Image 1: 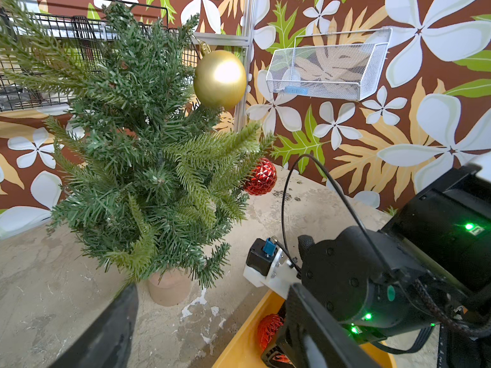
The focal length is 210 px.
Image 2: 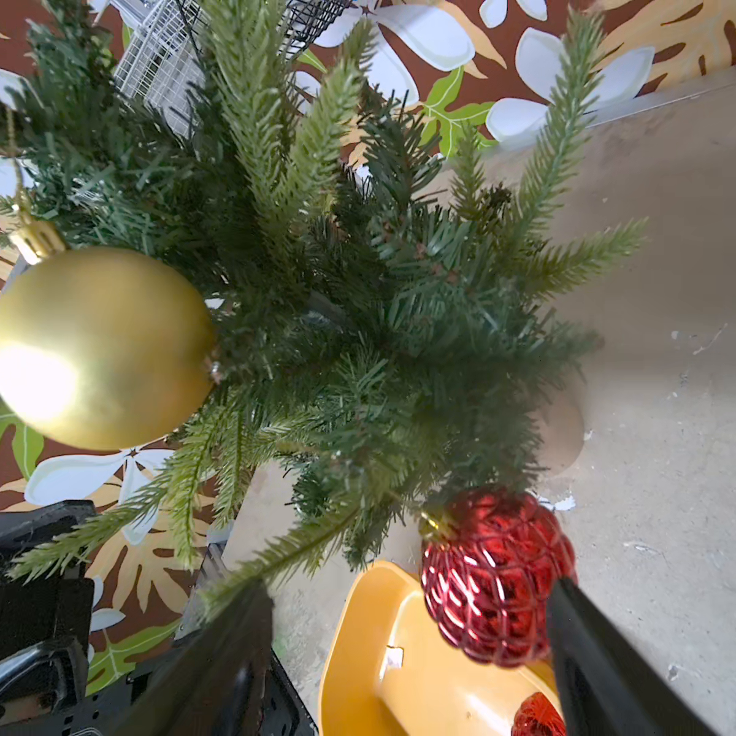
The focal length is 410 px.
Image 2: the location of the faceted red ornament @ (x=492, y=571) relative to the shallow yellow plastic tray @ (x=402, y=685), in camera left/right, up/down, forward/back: 0.030 metres to the right, 0.229 metres up and 0.270 metres back
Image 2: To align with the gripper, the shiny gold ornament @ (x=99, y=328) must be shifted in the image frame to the right.
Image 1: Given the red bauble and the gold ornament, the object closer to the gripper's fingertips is the gold ornament.
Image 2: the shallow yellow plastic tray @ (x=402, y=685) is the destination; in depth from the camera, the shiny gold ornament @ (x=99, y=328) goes farther
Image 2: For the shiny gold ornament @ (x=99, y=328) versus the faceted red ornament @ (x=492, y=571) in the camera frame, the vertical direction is up.
